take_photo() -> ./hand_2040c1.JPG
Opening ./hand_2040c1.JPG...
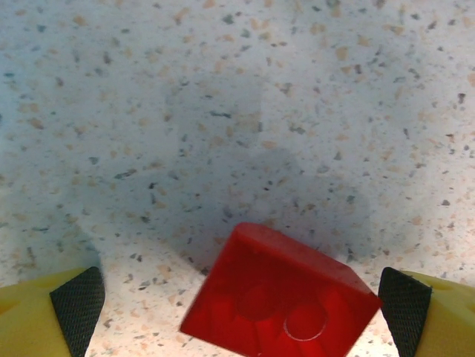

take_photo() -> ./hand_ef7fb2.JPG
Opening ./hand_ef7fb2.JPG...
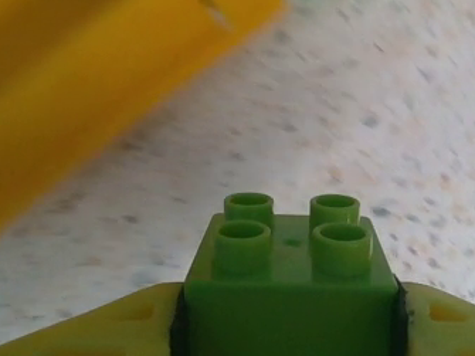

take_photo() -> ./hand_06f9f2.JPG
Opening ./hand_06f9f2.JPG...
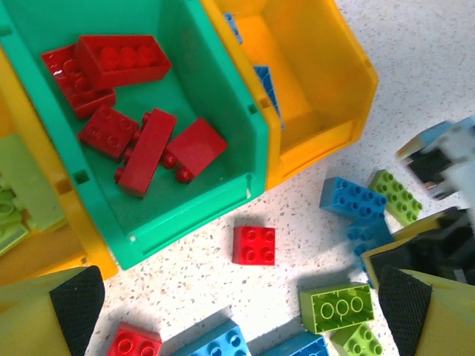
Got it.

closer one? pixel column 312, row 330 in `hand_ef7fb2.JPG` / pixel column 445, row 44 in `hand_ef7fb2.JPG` pixel column 312, row 330 in `hand_ef7fb2.JPG`
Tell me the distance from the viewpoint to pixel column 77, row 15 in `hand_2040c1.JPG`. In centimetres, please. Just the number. 7.8
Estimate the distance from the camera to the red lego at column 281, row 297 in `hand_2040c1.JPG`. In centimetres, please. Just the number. 7.9
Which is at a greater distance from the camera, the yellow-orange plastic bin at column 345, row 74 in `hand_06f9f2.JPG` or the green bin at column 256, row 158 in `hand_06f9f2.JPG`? yellow-orange plastic bin
